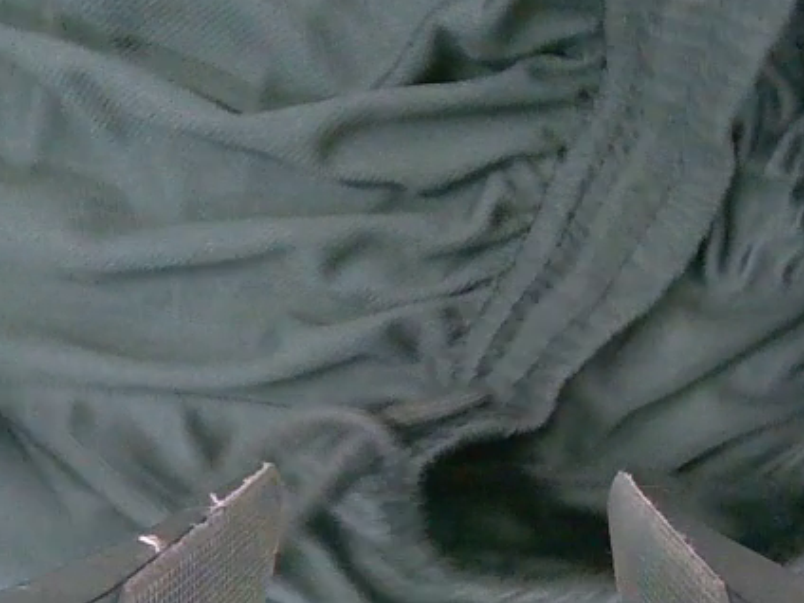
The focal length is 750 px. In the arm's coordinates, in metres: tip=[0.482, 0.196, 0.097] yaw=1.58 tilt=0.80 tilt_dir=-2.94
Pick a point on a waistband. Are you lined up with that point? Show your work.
Waistband: pixel (655, 148)
Where the gripper would land, going straight down: (490, 442)
Error right in the image ≈ 0.042 m
Error up in the image ≈ 0.074 m
Image right, in the arm's axes = (cos(yaw), sin(yaw)) = (cos(1.58), sin(1.58)) = (-0.009, 1.000)
Image up, in the arm's axes = (-sin(yaw), cos(yaw)) = (-1.000, -0.009)
Move = error right * image right + error up * image up = 0.042 * (-0.009, 1.000) + 0.074 * (-1.000, -0.009) = (-0.074, 0.041) m
New position = tip + move = (0.482, 0.196) + (-0.074, 0.041) = (0.408, 0.237) m
Distance to move = sqrt((-0.074)^2 + 0.041^2) = 0.085 m
Lined up (within 0.02 m)? 0.085 >= 0.02, so no
